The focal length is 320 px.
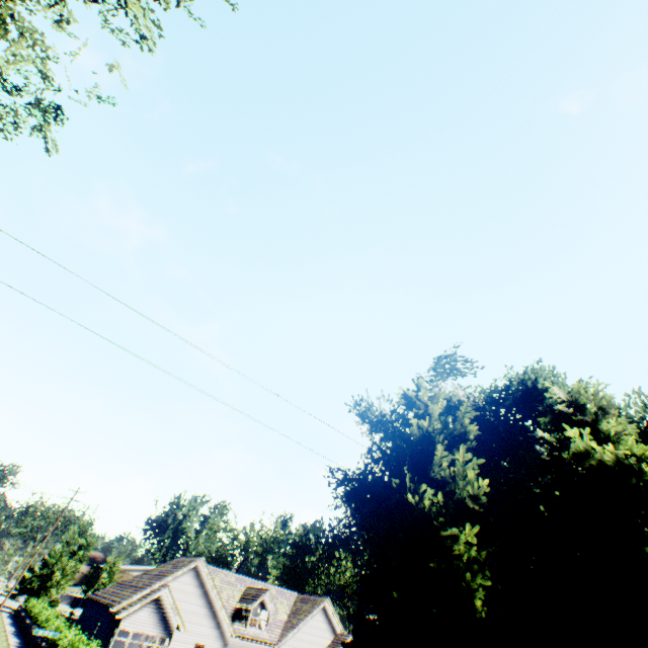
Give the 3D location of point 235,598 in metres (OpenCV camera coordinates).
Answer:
(-8.62, 26.75, 31.53)

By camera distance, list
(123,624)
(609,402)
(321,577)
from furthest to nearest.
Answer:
(321,577), (123,624), (609,402)

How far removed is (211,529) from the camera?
7900 centimetres

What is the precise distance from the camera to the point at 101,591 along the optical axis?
29.8 m

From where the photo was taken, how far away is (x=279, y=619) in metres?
32.6

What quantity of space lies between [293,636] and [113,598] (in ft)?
54.9

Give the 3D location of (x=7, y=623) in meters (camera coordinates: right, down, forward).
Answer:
(-31.49, 29.78, 32.25)

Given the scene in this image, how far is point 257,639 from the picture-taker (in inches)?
1136

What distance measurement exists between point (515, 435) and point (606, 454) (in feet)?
20.3

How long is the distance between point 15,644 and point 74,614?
32.8m

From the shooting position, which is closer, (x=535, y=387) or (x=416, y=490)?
(x=416, y=490)

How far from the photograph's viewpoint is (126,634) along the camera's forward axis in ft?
101

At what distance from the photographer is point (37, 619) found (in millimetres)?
31000

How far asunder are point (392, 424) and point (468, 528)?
700 cm

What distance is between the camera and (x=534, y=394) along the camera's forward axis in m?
11.0

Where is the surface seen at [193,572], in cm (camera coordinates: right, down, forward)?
(-1135, 2169, 2827)

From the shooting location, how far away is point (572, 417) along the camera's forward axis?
6426 mm

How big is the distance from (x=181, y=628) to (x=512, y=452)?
95.7 ft

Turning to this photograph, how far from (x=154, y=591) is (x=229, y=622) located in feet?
25.2

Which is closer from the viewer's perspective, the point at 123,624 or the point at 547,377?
the point at 547,377

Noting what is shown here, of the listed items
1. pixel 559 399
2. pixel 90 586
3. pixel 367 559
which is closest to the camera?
pixel 559 399

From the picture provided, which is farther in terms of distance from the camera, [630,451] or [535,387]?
[535,387]

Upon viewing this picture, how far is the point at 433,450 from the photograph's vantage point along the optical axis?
8.49 m
